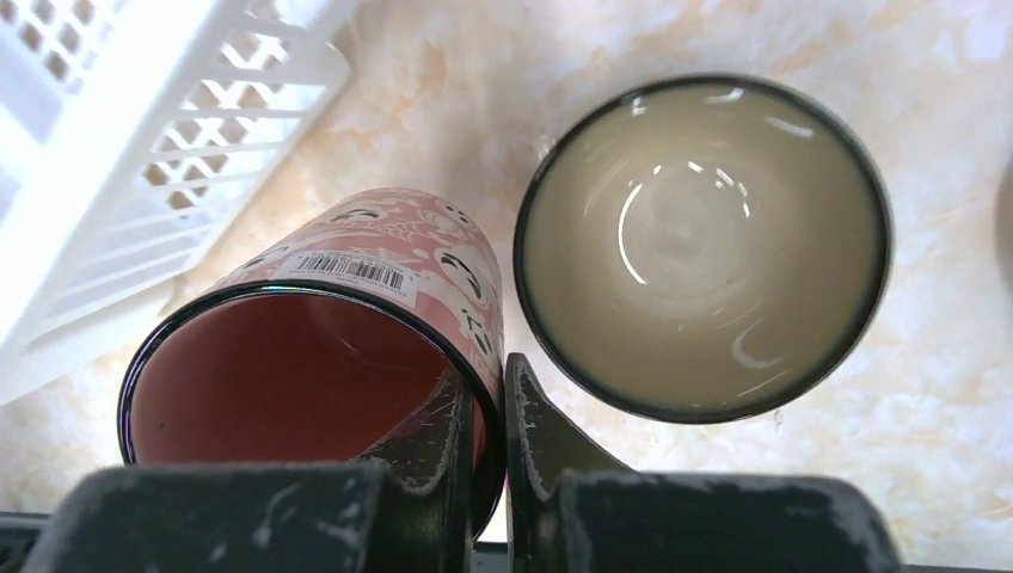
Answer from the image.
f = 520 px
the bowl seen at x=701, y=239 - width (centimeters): 12.3
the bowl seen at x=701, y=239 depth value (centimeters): 23.6
